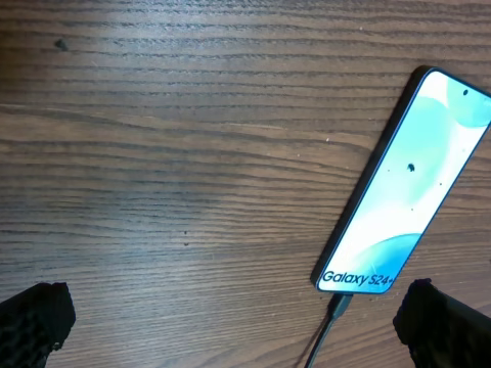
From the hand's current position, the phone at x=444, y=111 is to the right.
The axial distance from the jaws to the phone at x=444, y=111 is 12.6 cm.
